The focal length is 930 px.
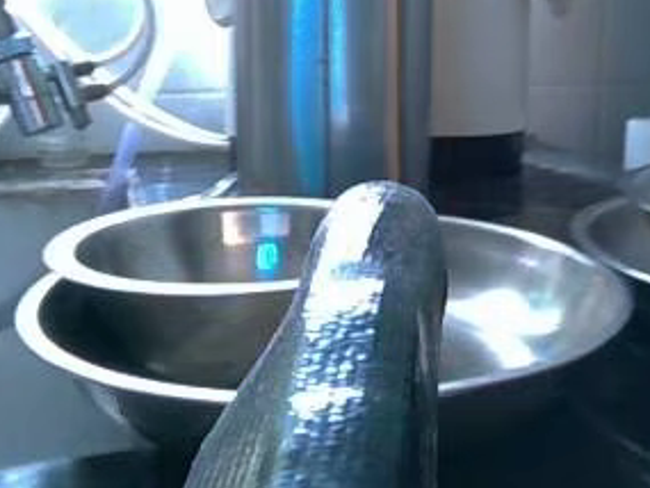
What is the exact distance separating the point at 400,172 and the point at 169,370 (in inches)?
9.85

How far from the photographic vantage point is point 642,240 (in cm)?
34.7

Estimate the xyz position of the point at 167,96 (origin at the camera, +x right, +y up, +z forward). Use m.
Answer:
(-0.113, 0.108, 0.677)

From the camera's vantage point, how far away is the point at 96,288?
0.28 meters

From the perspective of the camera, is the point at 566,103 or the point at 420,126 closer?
the point at 420,126

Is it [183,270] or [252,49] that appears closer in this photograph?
[183,270]

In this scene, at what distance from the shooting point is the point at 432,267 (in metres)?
0.09

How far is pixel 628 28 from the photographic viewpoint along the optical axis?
0.81m

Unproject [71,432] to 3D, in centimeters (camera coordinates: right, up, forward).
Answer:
(-7.7, -5.7, 30.0)

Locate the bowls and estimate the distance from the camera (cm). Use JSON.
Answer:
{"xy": [181, 258], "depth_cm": 35.0}

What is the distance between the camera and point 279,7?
0.49 meters

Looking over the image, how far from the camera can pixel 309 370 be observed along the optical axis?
0.07 meters

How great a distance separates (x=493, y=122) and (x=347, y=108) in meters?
0.17

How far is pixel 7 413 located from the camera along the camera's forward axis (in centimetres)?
31.5

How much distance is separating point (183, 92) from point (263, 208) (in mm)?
348

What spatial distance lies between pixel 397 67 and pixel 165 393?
29.7 cm

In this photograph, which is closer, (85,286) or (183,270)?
(85,286)

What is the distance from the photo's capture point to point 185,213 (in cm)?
35.4
